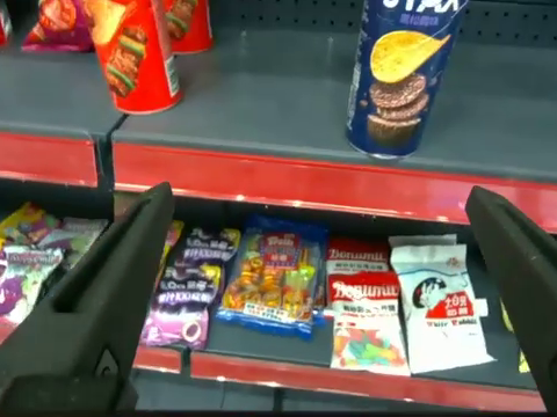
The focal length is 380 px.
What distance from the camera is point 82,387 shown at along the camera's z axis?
0.213ft

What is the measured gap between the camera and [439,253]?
67.9 centimetres

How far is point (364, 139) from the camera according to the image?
30.5cm

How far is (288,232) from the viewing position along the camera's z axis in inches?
29.00

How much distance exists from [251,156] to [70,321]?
24.8 centimetres

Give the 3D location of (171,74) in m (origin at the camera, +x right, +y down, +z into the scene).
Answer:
(-0.097, -0.123, 0.357)

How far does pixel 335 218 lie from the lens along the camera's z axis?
756 mm

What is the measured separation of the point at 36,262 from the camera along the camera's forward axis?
71.6cm

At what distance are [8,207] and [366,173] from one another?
839 millimetres

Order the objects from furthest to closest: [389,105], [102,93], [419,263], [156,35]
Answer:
[419,263] > [102,93] > [156,35] > [389,105]

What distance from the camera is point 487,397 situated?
0.582 metres

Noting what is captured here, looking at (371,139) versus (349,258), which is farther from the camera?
(349,258)

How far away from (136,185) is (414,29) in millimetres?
248

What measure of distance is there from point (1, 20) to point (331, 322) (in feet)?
2.021

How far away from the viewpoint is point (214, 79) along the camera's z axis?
16.33 inches

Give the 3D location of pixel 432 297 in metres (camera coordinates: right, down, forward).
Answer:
(0.262, 0.150, 0.632)

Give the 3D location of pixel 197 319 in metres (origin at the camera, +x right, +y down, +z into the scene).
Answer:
(-0.131, 0.183, 0.634)

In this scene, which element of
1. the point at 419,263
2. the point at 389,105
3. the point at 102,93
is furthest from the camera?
the point at 419,263

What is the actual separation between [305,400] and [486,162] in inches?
31.00

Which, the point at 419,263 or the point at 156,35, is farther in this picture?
the point at 419,263

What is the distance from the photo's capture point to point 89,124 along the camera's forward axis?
349 mm

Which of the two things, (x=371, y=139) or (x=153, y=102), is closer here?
(x=371, y=139)

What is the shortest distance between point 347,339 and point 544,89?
438 mm
